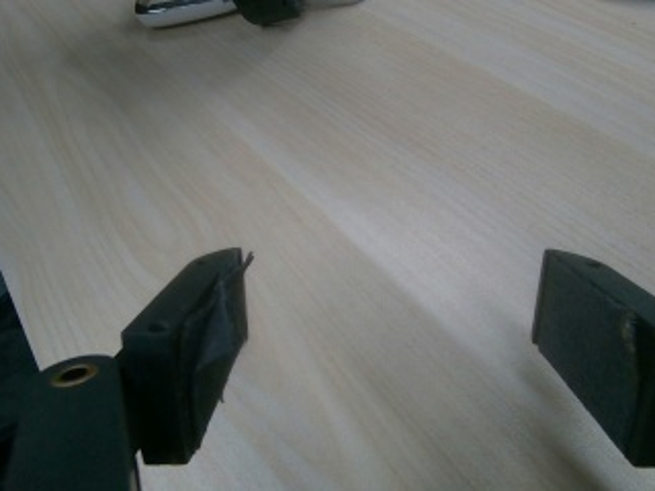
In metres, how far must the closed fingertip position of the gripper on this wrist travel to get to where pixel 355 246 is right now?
0.036

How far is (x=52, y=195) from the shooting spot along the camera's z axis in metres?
0.204

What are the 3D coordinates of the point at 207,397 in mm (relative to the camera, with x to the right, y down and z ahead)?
(-21, 27, 78)

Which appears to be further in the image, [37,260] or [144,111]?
[144,111]

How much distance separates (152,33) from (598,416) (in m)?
0.255

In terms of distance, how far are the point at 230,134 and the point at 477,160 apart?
3.95 inches

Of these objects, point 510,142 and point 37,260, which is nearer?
point 510,142

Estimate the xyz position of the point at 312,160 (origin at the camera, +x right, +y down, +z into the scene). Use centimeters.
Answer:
(-0.6, -3.2, 16.7)

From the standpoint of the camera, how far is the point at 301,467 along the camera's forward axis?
4.83 inches

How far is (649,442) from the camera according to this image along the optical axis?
6.7cm

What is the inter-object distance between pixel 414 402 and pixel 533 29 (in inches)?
5.52

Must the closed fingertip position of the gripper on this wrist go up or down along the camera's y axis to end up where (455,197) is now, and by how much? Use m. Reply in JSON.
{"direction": "up", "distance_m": 0.024}

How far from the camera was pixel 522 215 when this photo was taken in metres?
0.133

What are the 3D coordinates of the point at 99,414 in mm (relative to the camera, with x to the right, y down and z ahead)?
(-30, 22, 59)

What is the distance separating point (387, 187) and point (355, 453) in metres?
0.084

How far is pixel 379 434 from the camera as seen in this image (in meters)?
0.120

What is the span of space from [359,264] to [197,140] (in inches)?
3.74

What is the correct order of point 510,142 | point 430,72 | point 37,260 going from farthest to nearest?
point 37,260 > point 430,72 > point 510,142

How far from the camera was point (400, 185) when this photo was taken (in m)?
0.151

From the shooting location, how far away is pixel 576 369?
0.082m

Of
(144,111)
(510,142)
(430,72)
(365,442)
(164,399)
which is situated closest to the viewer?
(164,399)

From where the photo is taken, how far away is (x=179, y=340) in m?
0.068

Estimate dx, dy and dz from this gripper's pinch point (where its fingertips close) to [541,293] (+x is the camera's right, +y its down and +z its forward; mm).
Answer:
(31, 2, -20)

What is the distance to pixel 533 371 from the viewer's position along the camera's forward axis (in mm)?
115

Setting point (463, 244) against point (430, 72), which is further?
point (430, 72)

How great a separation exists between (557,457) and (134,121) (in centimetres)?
20.9

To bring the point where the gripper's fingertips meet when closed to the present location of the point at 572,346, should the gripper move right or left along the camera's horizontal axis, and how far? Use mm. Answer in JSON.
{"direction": "right", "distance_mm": 33}
